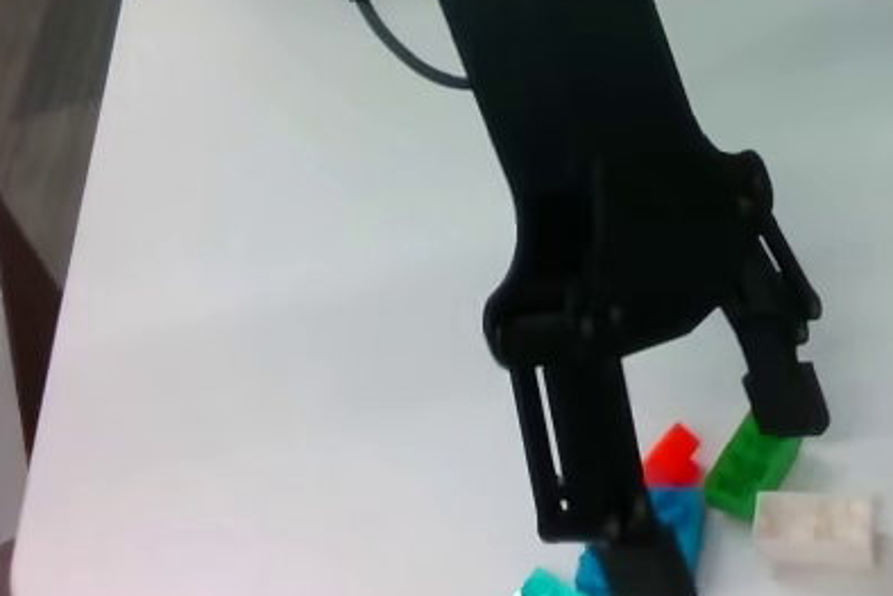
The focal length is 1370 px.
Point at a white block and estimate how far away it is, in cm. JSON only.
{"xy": [814, 531], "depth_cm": 36.6}
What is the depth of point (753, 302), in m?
0.339
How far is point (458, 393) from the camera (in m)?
0.445
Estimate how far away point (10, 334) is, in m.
0.852
